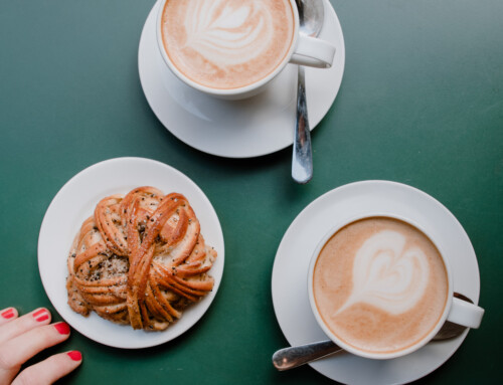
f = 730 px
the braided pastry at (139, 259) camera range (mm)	516
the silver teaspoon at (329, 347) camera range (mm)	518
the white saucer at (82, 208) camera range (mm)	551
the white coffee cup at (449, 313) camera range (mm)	476
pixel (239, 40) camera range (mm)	499
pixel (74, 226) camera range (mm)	551
